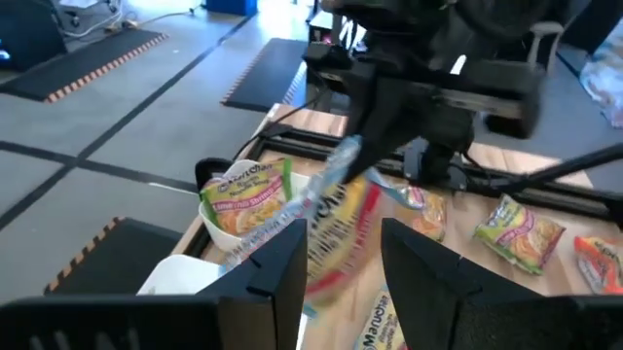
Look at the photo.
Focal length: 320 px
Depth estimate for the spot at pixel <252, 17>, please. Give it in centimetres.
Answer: 385.2
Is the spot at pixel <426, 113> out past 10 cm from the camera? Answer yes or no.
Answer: yes
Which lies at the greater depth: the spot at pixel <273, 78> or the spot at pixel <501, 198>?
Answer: spot at pixel <273, 78>
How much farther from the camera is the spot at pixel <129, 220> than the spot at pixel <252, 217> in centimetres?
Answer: 101.5
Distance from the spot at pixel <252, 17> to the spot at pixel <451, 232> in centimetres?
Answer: 401.0
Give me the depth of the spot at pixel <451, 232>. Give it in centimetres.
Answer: 57.7
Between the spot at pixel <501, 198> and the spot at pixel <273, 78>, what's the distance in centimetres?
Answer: 230.3
